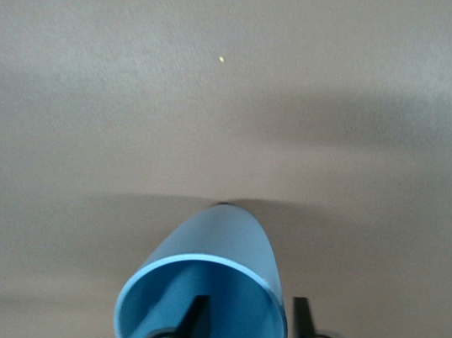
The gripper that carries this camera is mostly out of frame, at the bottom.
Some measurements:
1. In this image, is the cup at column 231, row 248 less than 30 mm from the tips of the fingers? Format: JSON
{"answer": false}
